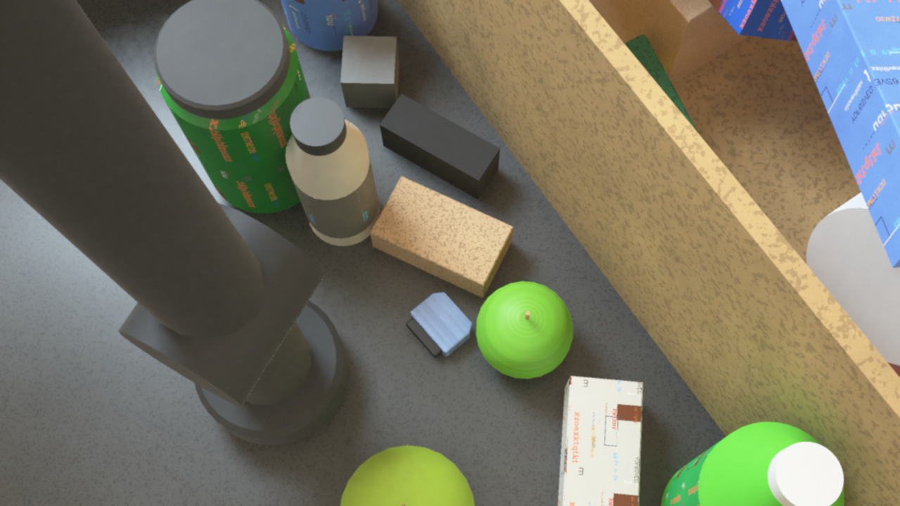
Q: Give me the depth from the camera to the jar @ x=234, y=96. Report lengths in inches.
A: About 22.5 inches.
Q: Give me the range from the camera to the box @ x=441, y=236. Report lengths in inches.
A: About 26.6 inches.
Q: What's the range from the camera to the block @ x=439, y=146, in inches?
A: About 27.2 inches.
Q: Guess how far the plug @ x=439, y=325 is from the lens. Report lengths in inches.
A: About 26.6 inches.
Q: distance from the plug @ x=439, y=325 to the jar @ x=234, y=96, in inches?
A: About 7.9 inches.
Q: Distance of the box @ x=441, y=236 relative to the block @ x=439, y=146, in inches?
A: About 2.4 inches.
